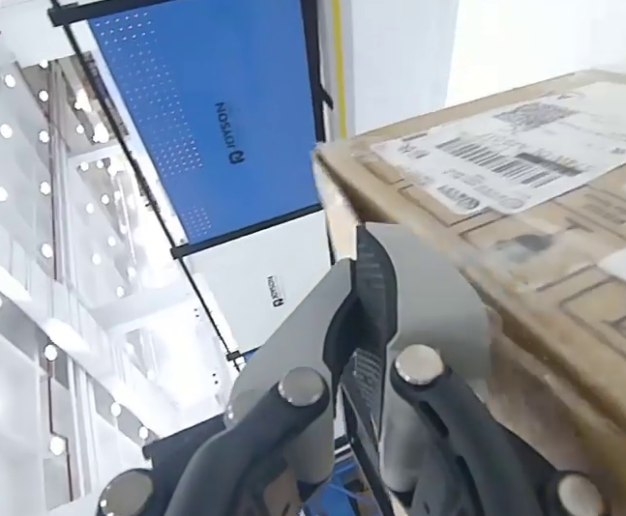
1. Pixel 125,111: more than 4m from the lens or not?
no
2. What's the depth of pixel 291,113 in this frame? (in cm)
about 252.2cm
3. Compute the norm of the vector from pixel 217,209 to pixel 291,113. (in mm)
about 694mm
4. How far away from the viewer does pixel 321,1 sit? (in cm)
about 220.6cm
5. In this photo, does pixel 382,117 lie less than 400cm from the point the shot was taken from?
yes
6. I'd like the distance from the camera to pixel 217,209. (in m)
about 2.751m
